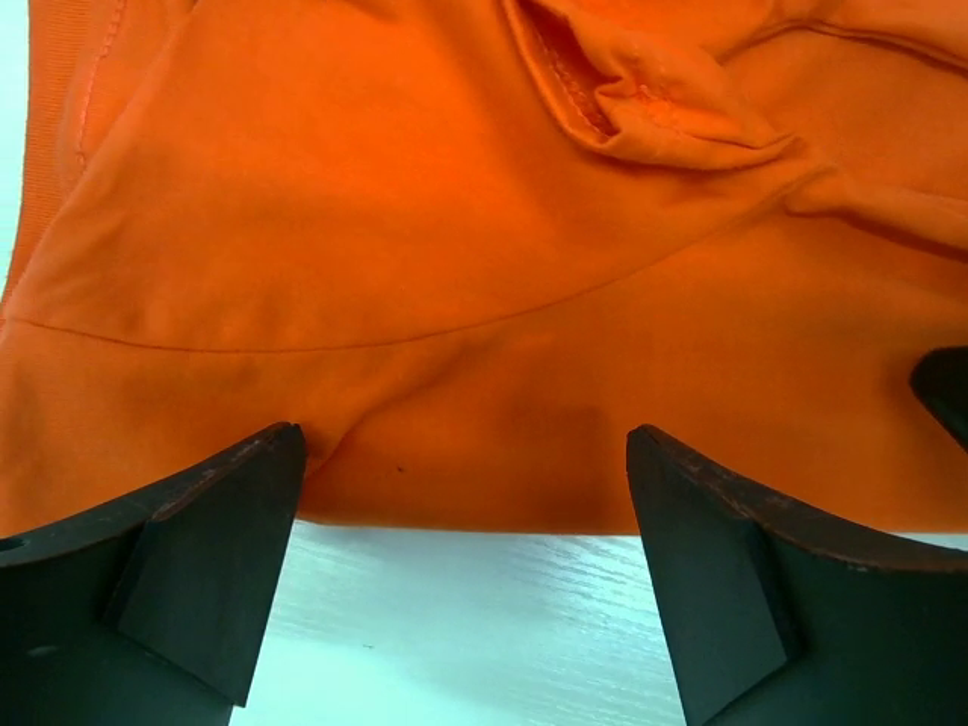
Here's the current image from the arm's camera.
forward gap from fingertips along the tool axis to the orange cloth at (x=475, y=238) - 5 centimeters
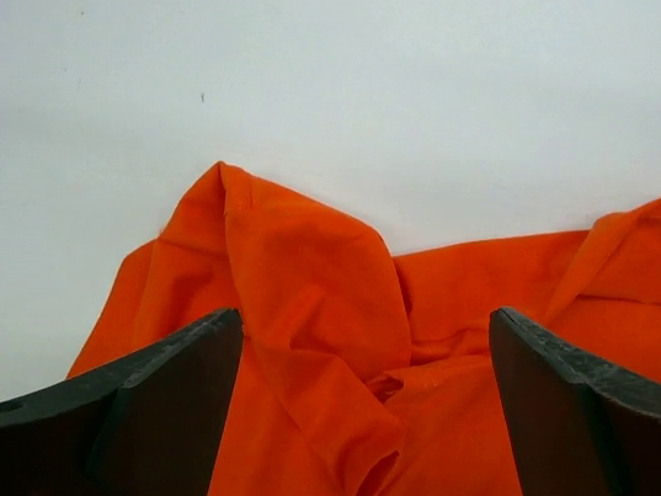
forward gap from fingertips along the tool axis to the orange cloth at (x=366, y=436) - 1 centimeter
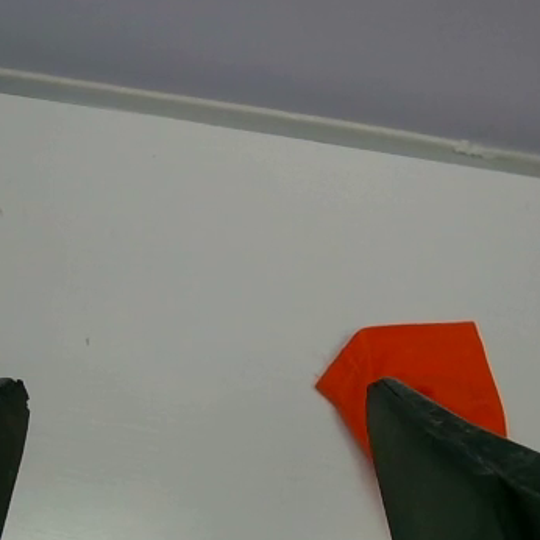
forward gap from fingertips along the tool axis to the orange cloth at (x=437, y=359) - 19 centimeters
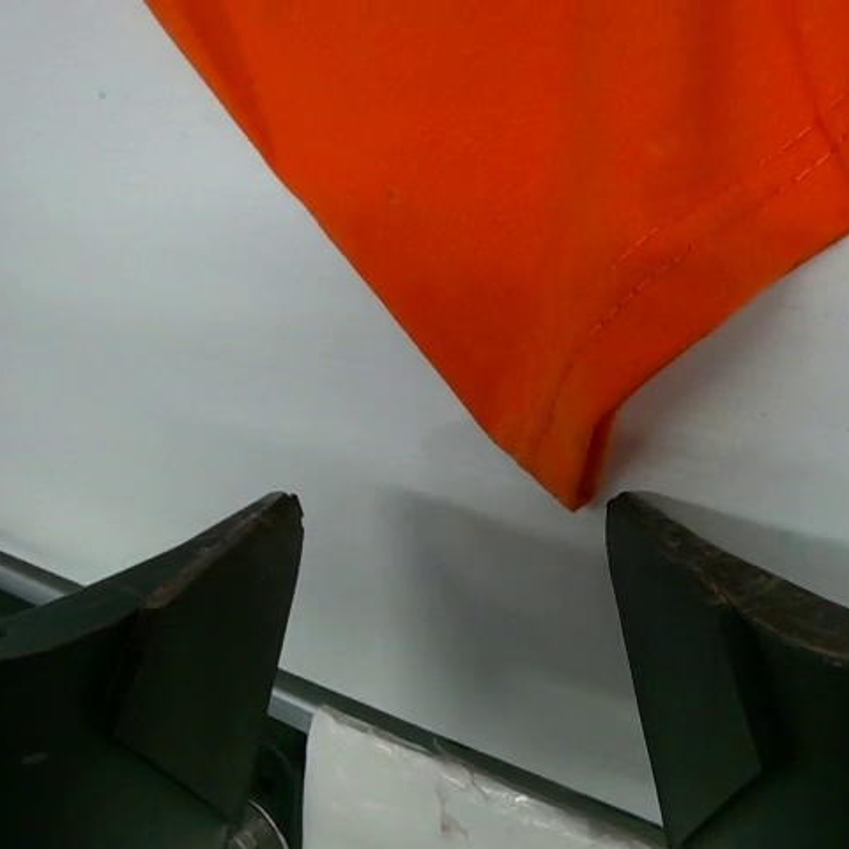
forward gap from fingertips along the tool axis to the orange cloth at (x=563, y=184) - 4 centimeters
